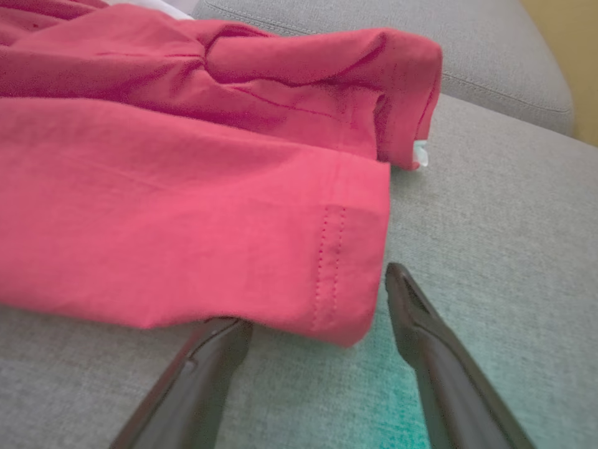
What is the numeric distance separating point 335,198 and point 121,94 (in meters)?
0.10

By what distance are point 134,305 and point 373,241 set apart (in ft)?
0.23

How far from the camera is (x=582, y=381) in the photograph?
0.338ft

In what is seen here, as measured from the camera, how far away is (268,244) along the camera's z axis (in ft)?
0.31

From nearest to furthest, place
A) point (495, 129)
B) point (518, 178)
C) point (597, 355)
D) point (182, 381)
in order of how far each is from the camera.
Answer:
point (182, 381), point (597, 355), point (518, 178), point (495, 129)

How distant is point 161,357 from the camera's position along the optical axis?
9.2 centimetres

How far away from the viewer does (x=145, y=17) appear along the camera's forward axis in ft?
0.46

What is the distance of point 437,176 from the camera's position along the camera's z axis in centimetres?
16.7

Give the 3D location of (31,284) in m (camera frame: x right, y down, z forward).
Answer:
(-0.075, 0.017, 0.087)

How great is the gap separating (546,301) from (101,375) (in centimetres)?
17.0

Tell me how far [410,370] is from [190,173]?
0.335 feet

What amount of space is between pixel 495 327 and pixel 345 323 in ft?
0.23

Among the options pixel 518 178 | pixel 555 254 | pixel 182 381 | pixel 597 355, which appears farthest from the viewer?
pixel 518 178

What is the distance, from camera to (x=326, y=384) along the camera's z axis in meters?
0.09

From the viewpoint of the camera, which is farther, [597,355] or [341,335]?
[597,355]

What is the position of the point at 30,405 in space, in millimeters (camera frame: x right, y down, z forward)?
(-73, 49, 80)

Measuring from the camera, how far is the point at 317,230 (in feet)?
0.31

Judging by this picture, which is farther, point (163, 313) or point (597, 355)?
point (597, 355)

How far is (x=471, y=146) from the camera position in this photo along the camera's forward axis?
0.648 feet

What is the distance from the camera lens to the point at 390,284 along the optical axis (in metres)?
0.09

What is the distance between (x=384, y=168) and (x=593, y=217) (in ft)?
0.54

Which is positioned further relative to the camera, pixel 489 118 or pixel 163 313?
pixel 489 118

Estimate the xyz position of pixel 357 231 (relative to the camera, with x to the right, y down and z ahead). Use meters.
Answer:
(0.018, 0.002, 0.092)
